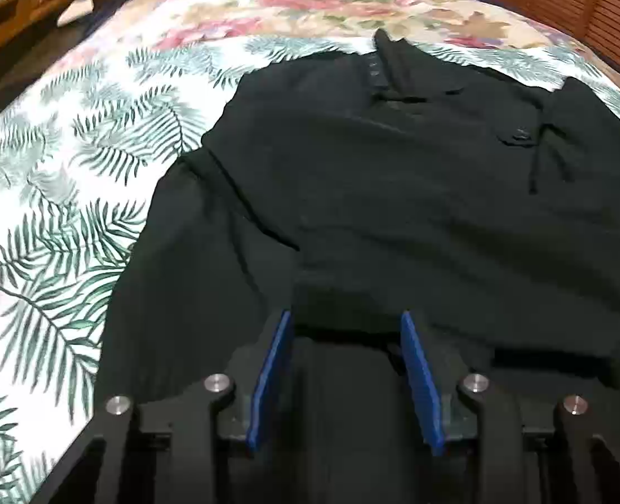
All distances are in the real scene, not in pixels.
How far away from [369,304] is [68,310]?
0.192 meters

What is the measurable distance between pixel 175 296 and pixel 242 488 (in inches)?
3.70

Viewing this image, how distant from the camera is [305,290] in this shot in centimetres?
17.0

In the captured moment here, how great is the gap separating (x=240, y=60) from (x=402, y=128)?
0.905ft

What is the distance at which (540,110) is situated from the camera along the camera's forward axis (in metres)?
0.330

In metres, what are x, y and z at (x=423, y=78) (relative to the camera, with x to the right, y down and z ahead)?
(0.138, -0.217, 0.372)

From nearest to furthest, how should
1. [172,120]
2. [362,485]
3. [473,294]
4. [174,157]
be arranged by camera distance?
[362,485] → [473,294] → [174,157] → [172,120]

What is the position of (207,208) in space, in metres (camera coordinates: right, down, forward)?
(-0.067, -0.027, 0.213)

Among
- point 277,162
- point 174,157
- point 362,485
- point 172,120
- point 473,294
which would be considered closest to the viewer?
point 362,485

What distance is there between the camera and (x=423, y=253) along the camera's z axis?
0.615 feet

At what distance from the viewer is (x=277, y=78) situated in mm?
352

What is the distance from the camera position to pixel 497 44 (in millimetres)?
553

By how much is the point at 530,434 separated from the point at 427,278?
12.5cm

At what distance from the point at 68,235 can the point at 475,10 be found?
3.386 ft

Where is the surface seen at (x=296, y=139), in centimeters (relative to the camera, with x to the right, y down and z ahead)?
(-1.2, -8.7, 25.9)

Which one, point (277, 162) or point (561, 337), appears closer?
point (561, 337)

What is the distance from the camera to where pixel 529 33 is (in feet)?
1.868

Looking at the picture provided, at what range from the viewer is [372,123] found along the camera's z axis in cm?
28.2

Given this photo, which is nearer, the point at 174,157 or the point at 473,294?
the point at 473,294

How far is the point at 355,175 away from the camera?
249 mm

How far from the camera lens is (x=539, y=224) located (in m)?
0.173

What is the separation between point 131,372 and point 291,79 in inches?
13.37

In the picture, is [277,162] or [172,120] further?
[172,120]
